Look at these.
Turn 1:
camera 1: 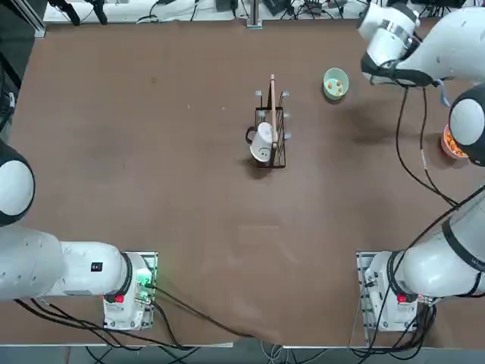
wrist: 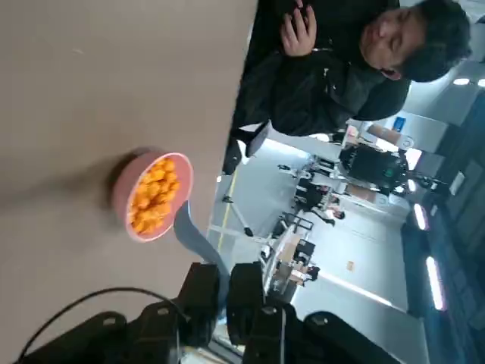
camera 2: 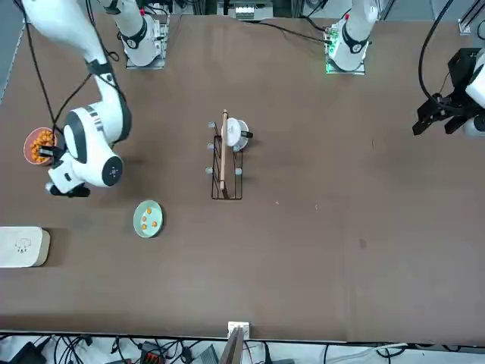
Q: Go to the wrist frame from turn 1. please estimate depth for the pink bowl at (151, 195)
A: Measured from the camera, the pink bowl at (151, 195) is 0.43 meters away.
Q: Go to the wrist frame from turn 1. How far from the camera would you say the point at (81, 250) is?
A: The estimated depth of the point at (81, 250) from the camera is 0.39 meters.
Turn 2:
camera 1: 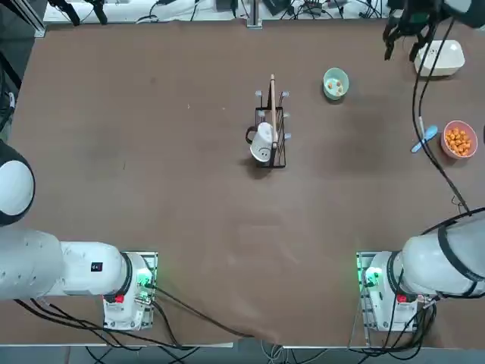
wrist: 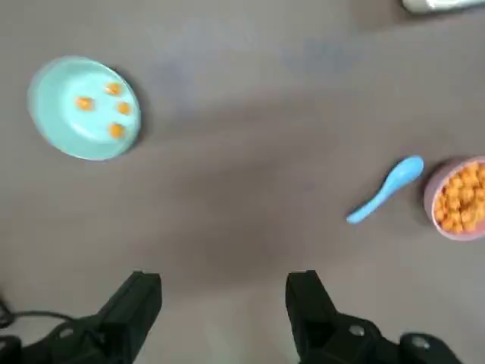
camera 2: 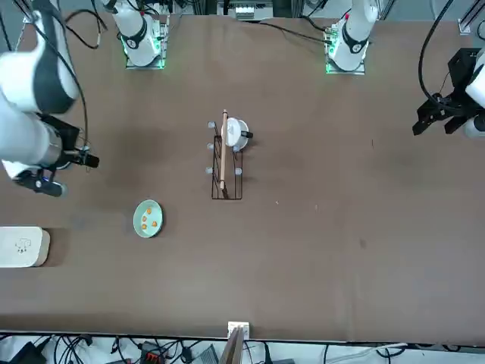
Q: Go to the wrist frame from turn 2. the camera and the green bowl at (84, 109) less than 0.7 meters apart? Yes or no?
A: yes
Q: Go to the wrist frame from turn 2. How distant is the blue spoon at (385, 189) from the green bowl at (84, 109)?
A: Measured point to point, the green bowl at (84, 109) and the blue spoon at (385, 189) are 0.46 meters apart.
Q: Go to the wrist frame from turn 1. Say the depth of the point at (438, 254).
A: Relative to the camera, the point at (438, 254) sits at a depth of 5.99 meters.
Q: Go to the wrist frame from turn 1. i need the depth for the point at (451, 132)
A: The camera is separated from the point at (451, 132) by 7.54 meters.
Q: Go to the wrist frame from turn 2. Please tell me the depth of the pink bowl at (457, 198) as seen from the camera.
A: Looking through the camera, the pink bowl at (457, 198) is about 0.47 meters away.
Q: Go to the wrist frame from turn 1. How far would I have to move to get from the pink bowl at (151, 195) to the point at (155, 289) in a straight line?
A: The Euclidean distance from the pink bowl at (151, 195) to the point at (155, 289) measures 0.29 meters.
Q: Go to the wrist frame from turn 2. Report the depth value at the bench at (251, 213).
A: From the lens, the bench at (251, 213) is about 0.47 meters away.
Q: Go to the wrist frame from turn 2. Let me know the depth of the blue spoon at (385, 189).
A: The depth of the blue spoon at (385, 189) is 0.48 meters.
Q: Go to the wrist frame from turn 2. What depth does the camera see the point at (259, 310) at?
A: Along the camera's viewing axis, the point at (259, 310) is 0.54 meters out.
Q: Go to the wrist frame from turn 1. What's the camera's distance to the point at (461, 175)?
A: Seen from the camera, the point at (461, 175) lies at a depth of 6.47 meters.
